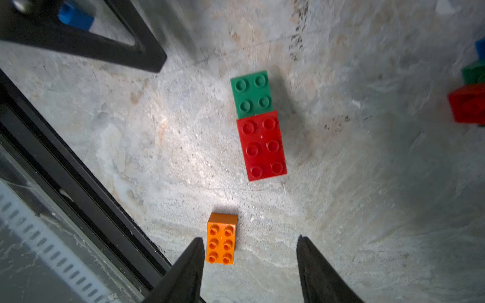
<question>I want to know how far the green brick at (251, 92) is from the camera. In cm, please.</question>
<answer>14.3 centimetres</answer>
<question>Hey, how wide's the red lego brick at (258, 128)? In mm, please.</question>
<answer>31 millimetres</answer>
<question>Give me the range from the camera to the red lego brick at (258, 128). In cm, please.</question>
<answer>13.0 centimetres</answer>
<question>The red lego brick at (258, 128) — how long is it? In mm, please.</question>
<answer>46 millimetres</answer>
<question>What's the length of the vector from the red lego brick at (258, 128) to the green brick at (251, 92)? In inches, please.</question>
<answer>1.3 inches</answer>
